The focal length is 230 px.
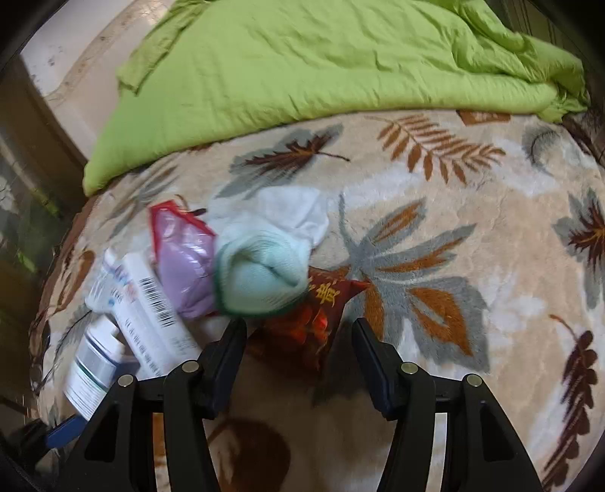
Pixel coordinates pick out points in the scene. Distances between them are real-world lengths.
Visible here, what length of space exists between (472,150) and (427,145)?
54 mm

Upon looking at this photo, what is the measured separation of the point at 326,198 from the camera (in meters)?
0.193

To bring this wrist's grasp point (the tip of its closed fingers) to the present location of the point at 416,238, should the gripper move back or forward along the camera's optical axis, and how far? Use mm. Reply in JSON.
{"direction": "forward", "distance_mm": 22}

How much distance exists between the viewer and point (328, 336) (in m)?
0.111

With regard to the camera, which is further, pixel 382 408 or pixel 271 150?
pixel 271 150

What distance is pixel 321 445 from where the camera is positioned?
0.319ft

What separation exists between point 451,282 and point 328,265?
0.086m

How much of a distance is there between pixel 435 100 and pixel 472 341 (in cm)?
31.2

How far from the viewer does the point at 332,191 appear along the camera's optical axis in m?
0.198

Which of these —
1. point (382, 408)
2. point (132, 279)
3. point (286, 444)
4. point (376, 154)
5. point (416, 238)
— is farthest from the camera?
point (376, 154)

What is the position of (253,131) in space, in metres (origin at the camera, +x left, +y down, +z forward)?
(0.069, -0.203, 0.317)

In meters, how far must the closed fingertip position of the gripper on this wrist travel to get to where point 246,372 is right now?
0.049

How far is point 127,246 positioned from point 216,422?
0.694 ft

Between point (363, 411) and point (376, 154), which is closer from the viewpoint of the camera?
point (363, 411)

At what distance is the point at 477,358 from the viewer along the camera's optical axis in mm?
96

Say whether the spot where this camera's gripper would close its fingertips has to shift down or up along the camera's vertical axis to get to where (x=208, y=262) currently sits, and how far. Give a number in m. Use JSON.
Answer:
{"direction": "up", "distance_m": 0.036}

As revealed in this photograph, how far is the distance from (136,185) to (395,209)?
42.7 centimetres

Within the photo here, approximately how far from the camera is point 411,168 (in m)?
0.190

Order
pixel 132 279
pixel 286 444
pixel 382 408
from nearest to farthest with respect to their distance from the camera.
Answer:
pixel 382 408
pixel 286 444
pixel 132 279

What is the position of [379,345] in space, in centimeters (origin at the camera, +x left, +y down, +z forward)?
(-3.5, 3.6, 9.0)

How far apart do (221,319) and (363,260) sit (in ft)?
0.358

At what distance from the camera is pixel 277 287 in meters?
0.114

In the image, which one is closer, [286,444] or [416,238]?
[286,444]

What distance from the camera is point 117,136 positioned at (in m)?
0.330

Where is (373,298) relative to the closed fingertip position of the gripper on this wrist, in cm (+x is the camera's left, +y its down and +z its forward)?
(-4.6, -1.4, 0.9)

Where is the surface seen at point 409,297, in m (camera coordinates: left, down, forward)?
(-0.069, 0.022, 0.132)

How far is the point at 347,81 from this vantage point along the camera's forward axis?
0.256m
